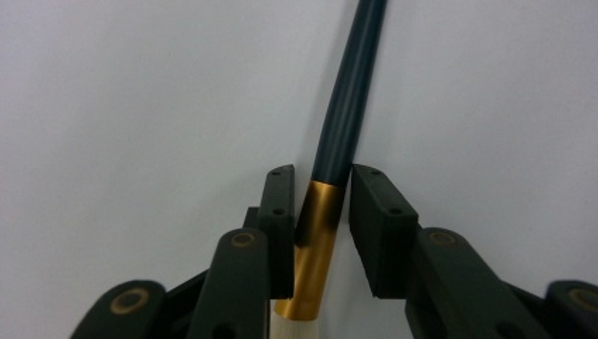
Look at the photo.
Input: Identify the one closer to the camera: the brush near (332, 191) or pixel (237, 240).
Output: The closer one is pixel (237, 240).
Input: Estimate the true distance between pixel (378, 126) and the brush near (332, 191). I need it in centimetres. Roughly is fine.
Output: approx 4 cm
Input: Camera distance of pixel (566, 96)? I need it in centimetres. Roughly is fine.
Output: The camera is 11 cm from pixel (566, 96).
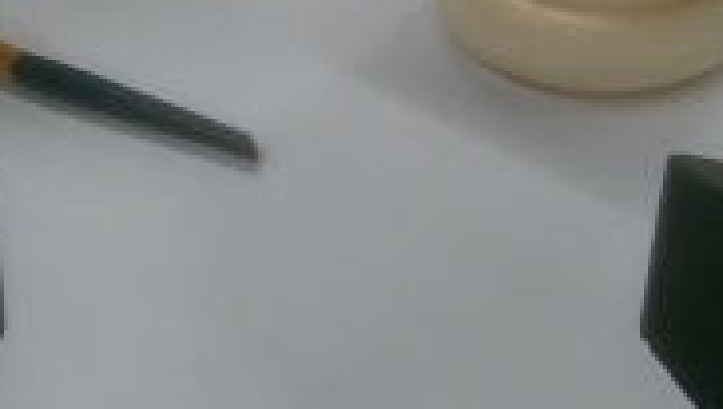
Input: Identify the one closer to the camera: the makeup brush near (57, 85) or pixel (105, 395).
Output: The closer one is pixel (105, 395).
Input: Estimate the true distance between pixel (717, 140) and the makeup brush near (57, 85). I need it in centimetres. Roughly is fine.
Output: approx 21 cm
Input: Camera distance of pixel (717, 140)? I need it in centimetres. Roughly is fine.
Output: The camera is 26 cm from pixel (717, 140).
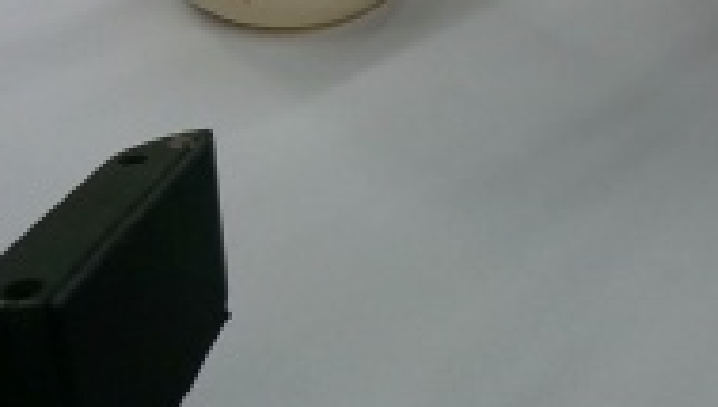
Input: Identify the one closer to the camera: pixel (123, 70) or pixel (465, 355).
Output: The closer one is pixel (465, 355).
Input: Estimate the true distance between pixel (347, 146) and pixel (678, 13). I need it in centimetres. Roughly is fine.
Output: approx 16 cm
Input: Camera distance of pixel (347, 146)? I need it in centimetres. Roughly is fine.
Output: The camera is 28 cm from pixel (347, 146).
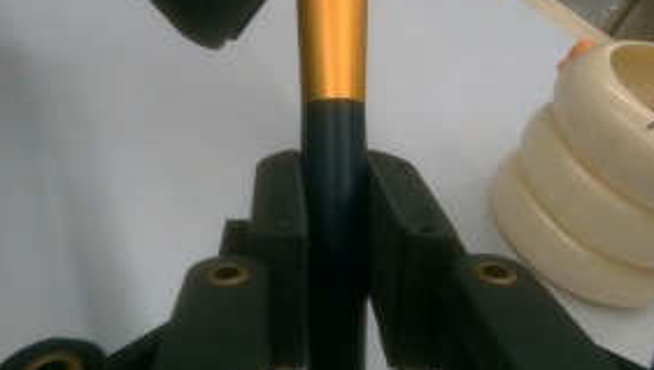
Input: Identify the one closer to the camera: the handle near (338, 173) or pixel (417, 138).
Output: The closer one is the handle near (338, 173).
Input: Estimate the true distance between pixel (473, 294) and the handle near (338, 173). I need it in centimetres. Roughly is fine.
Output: approx 3 cm
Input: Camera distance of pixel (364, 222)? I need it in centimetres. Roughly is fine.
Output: The camera is 9 cm from pixel (364, 222).
